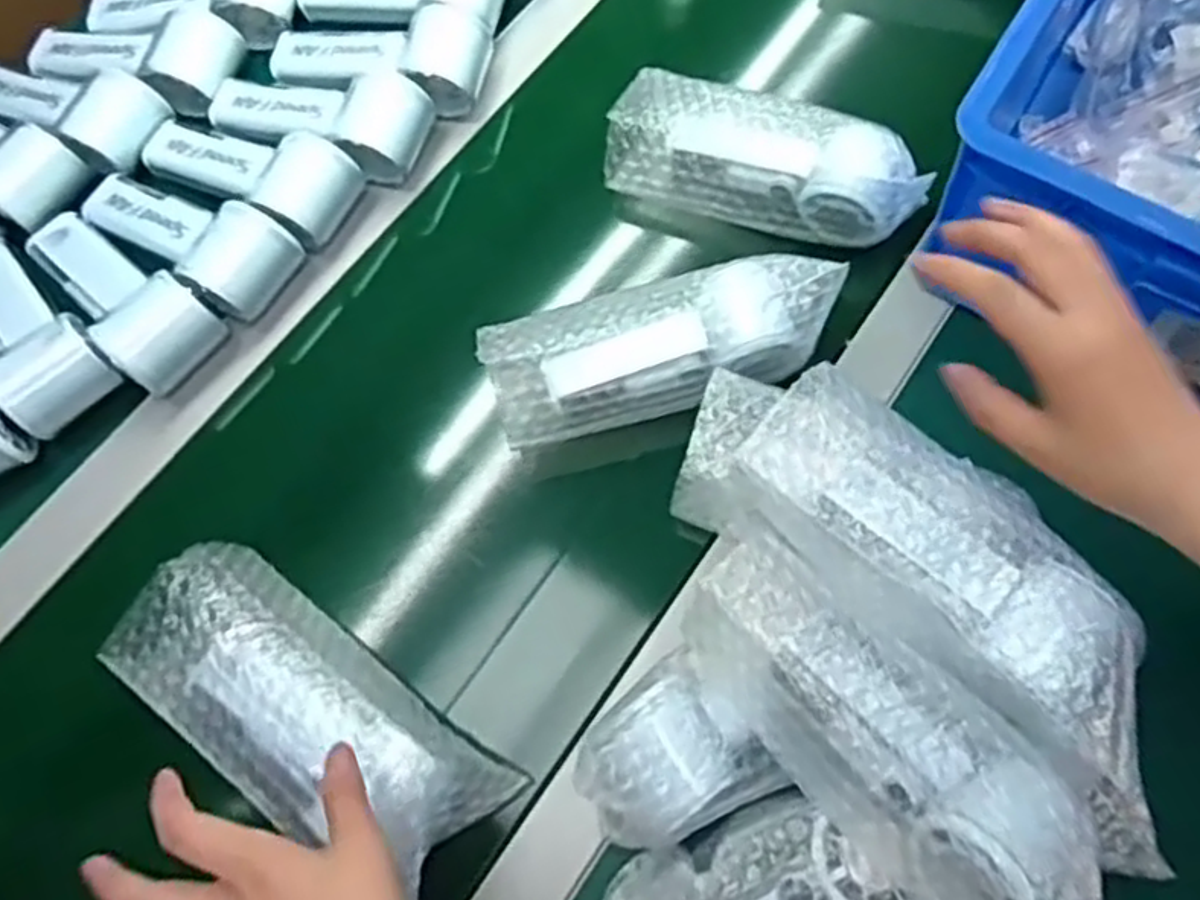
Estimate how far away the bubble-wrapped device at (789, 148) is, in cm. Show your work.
Endpoints: (607, 123), (926, 204)
Real span: about 21.4 cm
Apparent span = sqrt((926 - 607)^2 + (204 - 123)^2) = 329 px
Focal length: about 980 px
Depth = focal length * real span / apparent span = 980 * 21.4 / 329 = 63.7 cm
